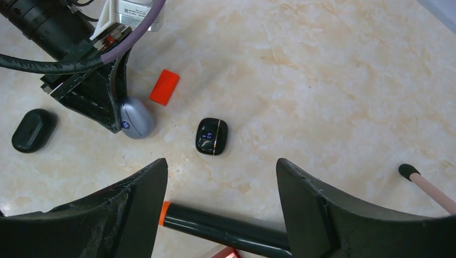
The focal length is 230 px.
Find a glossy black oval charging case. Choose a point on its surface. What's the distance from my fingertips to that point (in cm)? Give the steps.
Where the fingertips would meet: pixel (222, 162), depth ≈ 14.9 cm
Glossy black oval charging case: pixel (38, 123), depth ≈ 32.5 cm
Forward = object depth - fingertip depth = 32.5 - 14.9 = 17.6 cm
Right of the fingertips ≈ -26.4 cm
Down from the fingertips ≈ -3.1 cm
Distance = sqrt(forward^2 + right^2 + down^2) = sqrt(17.6^2 + (-26.4)^2 + (-3.1)^2) = 31.9 cm
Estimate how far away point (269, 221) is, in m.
0.336
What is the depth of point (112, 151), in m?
0.345
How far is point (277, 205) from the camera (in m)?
0.340
